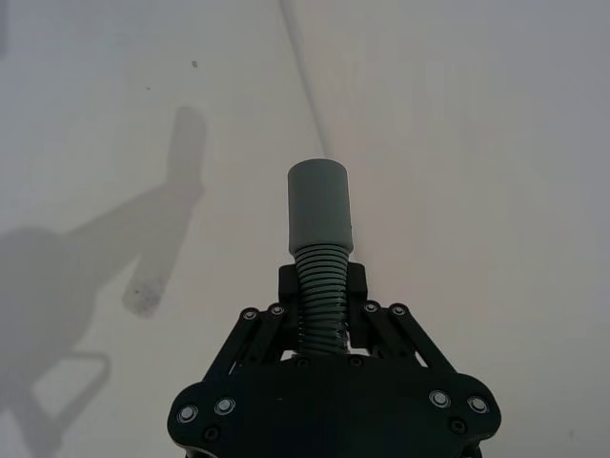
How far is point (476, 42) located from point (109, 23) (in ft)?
1.015

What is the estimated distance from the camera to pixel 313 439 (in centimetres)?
8.8

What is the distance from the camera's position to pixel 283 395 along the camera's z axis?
0.102 m

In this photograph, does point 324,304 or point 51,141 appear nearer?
point 324,304

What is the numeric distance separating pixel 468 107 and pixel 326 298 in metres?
0.305

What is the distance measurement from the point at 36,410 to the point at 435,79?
0.413m

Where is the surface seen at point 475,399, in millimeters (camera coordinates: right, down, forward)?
(48, 48, 105)

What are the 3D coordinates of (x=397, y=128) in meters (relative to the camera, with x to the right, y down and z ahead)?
(0.103, -0.113, 0.423)

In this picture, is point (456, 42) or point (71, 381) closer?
point (71, 381)

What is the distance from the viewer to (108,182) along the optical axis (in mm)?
221

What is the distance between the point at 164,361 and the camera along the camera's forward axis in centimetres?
25.3

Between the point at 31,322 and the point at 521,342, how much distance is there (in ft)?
1.577

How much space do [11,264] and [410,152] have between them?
14.74 inches

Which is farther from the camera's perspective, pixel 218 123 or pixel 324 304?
pixel 218 123

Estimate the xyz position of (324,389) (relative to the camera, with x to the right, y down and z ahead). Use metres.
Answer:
(0.005, 0.044, 0.102)

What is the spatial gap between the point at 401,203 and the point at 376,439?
391mm

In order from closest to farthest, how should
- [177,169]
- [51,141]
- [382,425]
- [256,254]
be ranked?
1. [382,425]
2. [51,141]
3. [177,169]
4. [256,254]

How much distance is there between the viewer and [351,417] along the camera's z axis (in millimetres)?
93

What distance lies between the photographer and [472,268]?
1.463 feet

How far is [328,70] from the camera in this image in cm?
38.3

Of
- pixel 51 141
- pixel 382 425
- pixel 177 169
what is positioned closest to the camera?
pixel 382 425

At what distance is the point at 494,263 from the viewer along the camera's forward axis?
0.430 m

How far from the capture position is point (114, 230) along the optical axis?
22.5cm
